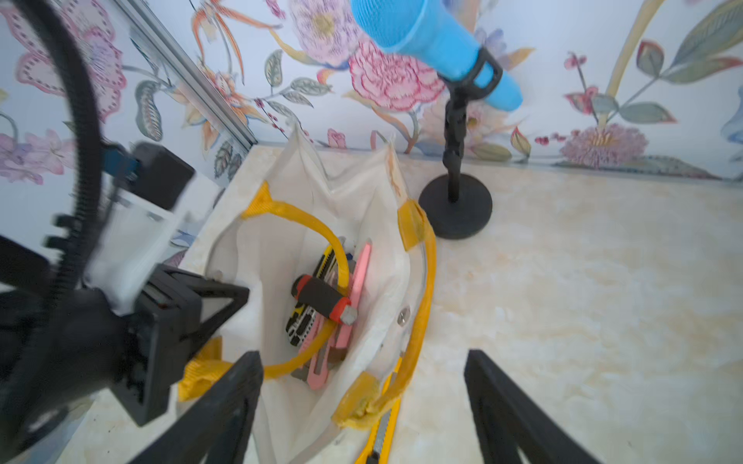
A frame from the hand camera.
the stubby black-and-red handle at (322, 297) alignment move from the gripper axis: 55 millimeters to the left, then 144 millimeters down.
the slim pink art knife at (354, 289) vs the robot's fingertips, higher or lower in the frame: Higher.
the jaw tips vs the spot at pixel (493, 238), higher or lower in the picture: Lower.
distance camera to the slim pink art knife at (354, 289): 330 millimeters.
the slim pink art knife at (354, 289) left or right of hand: Left.
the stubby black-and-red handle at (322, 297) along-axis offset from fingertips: 199 millimeters.
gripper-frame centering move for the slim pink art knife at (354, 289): 13 millimeters to the left, then 130 millimeters down.
